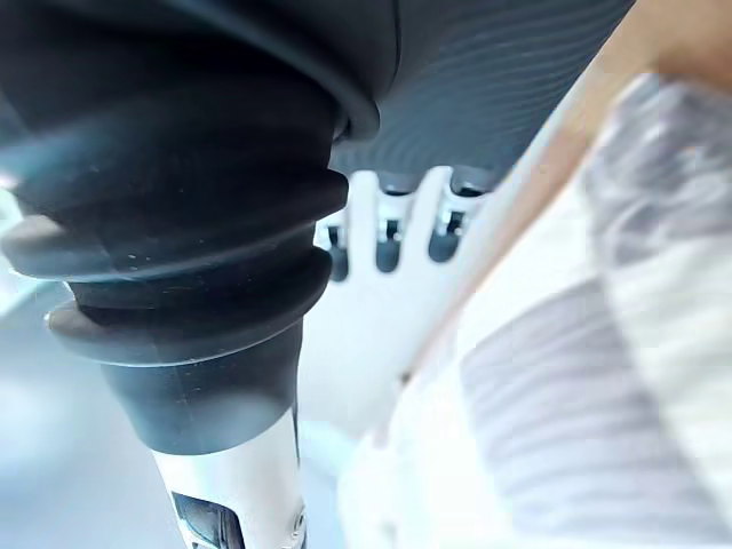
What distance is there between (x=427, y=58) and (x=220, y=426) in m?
0.089

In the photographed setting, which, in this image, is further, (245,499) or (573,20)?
(245,499)

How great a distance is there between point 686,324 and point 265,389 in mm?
240

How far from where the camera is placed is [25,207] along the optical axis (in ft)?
0.177

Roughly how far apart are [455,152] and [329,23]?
7.7 centimetres

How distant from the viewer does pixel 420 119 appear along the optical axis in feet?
0.309

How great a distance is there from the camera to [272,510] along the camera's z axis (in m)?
0.106

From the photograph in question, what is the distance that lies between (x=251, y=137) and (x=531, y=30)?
0.053m

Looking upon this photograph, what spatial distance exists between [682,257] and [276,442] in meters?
0.262

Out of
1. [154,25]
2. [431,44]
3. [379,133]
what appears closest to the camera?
[154,25]

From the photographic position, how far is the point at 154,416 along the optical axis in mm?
70

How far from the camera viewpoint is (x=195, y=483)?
92 millimetres

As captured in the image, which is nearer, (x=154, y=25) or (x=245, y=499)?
(x=154, y=25)

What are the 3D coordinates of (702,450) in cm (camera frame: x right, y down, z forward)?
(17.0, 7.9, 16.6)

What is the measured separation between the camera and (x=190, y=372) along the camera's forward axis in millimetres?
66

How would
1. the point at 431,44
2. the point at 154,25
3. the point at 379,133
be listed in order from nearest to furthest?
1. the point at 154,25
2. the point at 431,44
3. the point at 379,133

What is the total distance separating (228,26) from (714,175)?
1.011ft

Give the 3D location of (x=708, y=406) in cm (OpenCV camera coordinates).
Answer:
(17.8, 6.0, 17.2)

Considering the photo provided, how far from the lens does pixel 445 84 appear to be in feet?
0.249

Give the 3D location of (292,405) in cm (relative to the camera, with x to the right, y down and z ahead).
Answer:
(-1.8, 3.3, 9.9)

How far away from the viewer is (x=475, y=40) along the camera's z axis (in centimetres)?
6.0

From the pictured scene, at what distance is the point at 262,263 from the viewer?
6.2 centimetres
